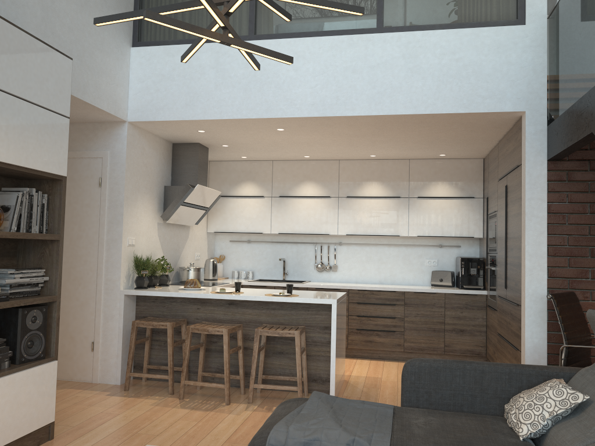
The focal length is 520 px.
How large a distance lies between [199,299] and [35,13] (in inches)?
104

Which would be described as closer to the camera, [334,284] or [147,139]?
[147,139]

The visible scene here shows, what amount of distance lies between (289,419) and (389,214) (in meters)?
4.12

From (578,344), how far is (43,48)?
13.2 ft

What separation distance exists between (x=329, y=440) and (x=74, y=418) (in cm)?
228

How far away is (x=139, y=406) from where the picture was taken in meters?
4.02

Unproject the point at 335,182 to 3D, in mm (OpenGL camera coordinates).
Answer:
(477, 513, -6458)

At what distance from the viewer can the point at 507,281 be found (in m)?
4.68

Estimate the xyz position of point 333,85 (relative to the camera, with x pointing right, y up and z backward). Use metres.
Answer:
(0.31, 1.17, -4.40)

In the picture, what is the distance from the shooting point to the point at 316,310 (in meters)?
4.54

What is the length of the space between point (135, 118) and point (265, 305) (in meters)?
2.09

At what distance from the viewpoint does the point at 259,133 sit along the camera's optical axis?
5.13 meters

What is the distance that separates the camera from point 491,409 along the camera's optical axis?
2793mm

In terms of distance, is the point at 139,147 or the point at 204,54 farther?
the point at 139,147

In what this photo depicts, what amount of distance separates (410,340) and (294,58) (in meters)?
3.39

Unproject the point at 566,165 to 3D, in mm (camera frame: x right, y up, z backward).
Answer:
(2092, 445, -4003)

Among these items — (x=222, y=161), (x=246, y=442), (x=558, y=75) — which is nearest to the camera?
(x=246, y=442)

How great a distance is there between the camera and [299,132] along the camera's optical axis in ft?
16.4

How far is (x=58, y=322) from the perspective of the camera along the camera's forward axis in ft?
11.0

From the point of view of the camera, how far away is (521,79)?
4.11 meters

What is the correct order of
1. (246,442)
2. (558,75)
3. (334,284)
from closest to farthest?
(246,442)
(558,75)
(334,284)

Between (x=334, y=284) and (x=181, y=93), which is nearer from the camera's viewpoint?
(x=181, y=93)

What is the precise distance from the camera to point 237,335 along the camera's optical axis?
14.6ft
